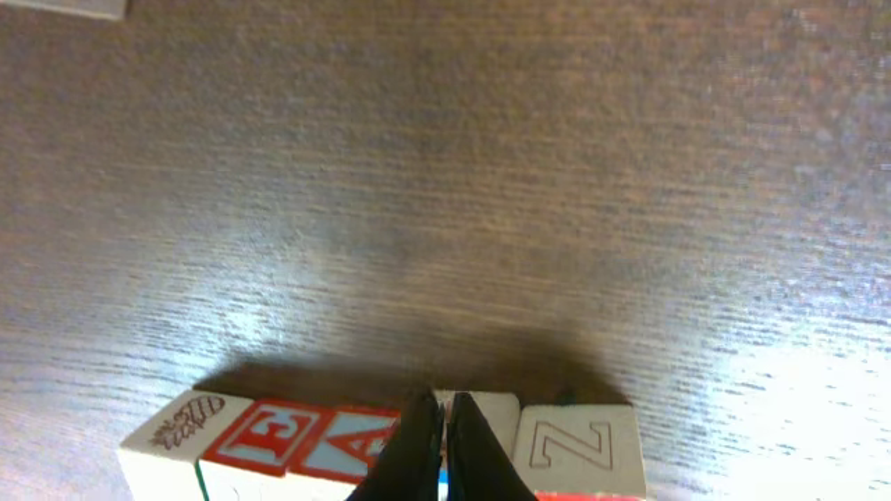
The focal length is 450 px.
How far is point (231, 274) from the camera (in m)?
0.141
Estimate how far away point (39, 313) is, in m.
0.177
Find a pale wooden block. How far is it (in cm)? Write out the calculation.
Position in the image: (577, 450)
Edge pixels: (514, 451), (639, 451)
Size in the image = 639 − 514 = 125 px
True size ≈ 2.9 cm
Depth = focal length × true size / size in the image = 450 × 2.9 / 125 = 10.4 cm
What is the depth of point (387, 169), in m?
0.115
